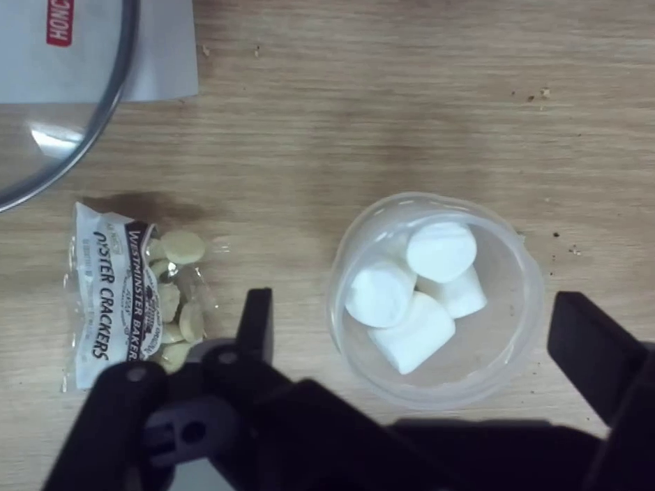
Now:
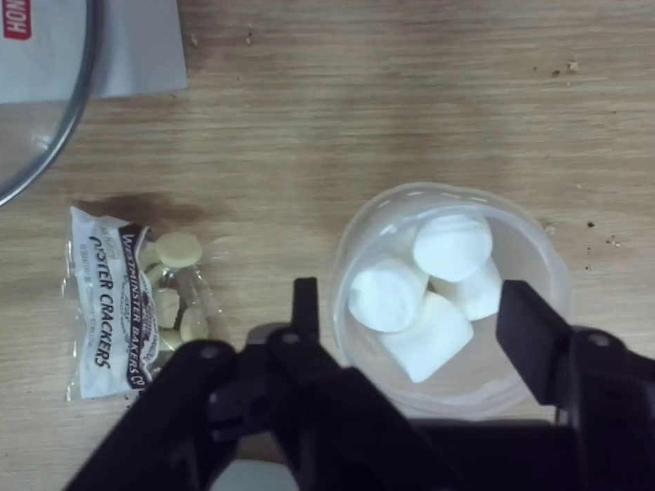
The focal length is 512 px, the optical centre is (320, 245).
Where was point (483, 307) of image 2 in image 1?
[463, 307]
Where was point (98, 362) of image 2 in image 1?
[96, 354]
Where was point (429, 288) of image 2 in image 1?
[416, 288]
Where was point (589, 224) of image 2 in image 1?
[555, 234]
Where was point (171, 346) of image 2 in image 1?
[173, 339]
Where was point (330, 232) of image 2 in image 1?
[324, 234]
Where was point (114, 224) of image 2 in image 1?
[119, 221]
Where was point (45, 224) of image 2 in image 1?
[49, 219]
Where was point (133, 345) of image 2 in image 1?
[134, 337]
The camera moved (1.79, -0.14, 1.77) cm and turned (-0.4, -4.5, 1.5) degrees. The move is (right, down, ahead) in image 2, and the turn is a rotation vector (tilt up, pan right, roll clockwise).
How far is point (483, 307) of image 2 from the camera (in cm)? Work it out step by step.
Match in image 1: (463, 307)
Lens distortion: small
With the camera's turn undone = (463, 307) rotated by (0.4, 4.5, -1.5) degrees = (509, 301)
Shift in x = 509 - 483 = 26 px
Pixels from centre = 509 - 320 = 189 px
Depth = (focal length × move right - pixels from centre × move ahead) / shift = (512 × 1.79 - 189 × 1.77) / 26 = (916.48 - 334.53) / 26 = 581.95 / 26 = 22.4 cm
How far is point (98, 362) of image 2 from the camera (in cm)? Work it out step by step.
Match in image 1: (96, 354)
Lens distortion: small
With the camera's turn undone = (96, 354) rotated by (0.4, 4.5, -1.5) degrees = (145, 352)
Shift in x = 145 - 98 = 47 px
Pixels from centre = 145 - 320 = -175 px
Depth = (focal length × move right - pixels from centre × move ahead) / shift = (512 × 1.79 - (-175) × 1.77) / 47 = (916.48 - (-309.75)) / 47 = 1226.23 / 47 = 26.1 cm
